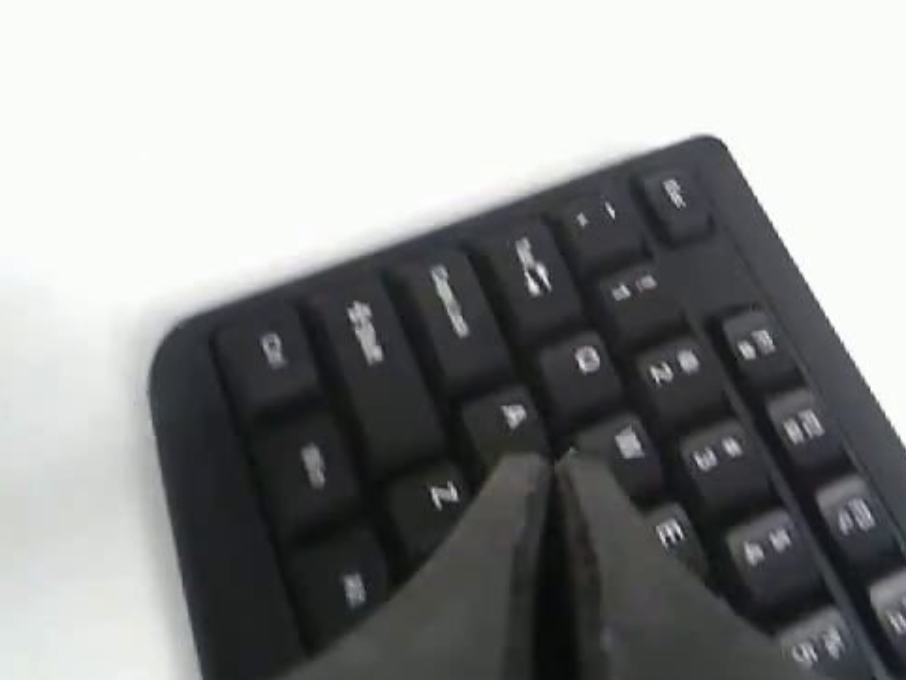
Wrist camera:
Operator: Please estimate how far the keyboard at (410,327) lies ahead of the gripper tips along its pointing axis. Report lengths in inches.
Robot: About 3.2 inches
